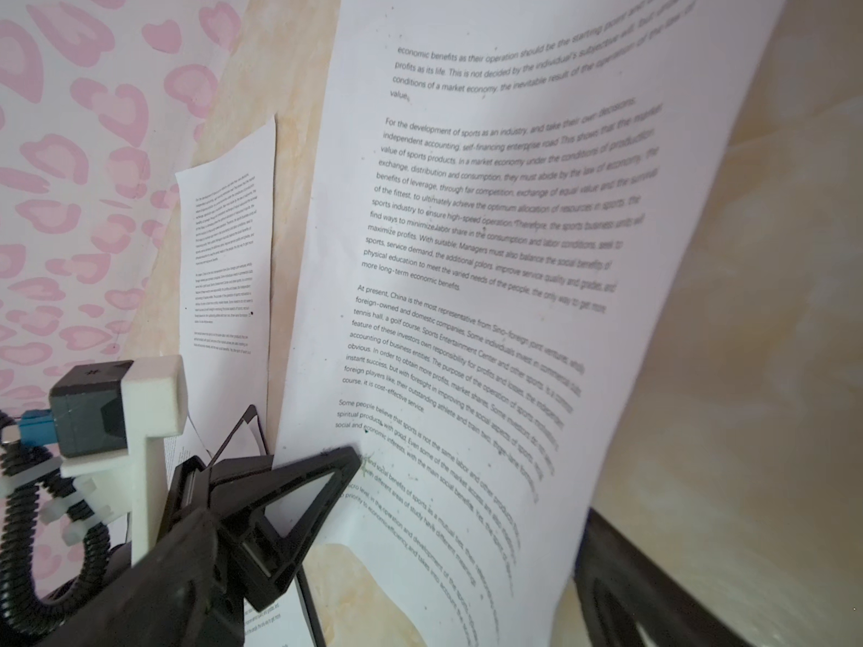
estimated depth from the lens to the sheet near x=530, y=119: 0.16 m
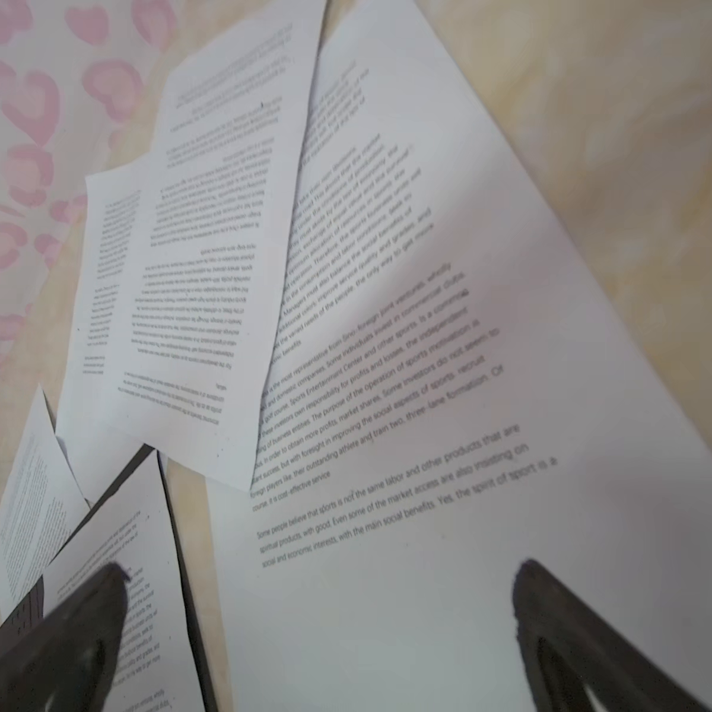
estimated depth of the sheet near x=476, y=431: 0.14 m
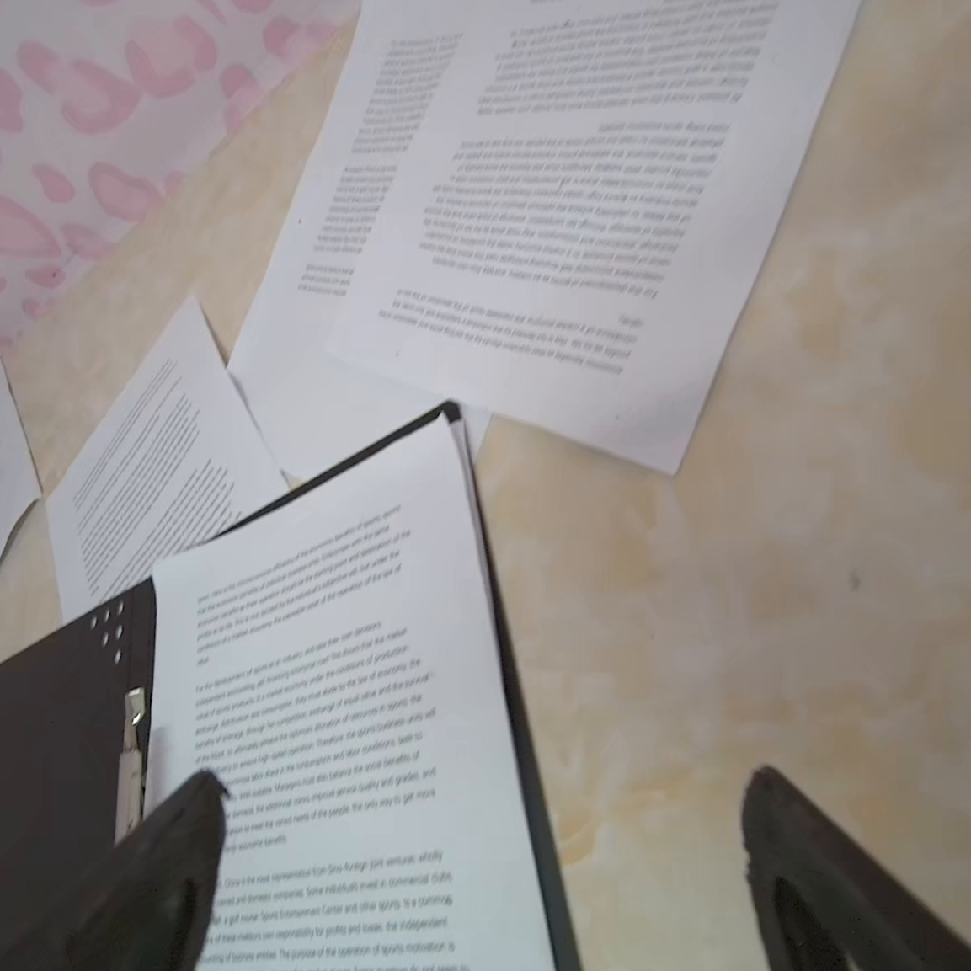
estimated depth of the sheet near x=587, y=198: 0.25 m
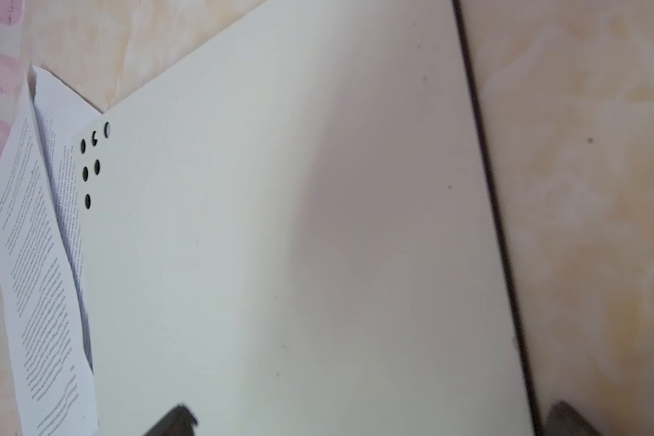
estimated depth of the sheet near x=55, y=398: 0.34 m
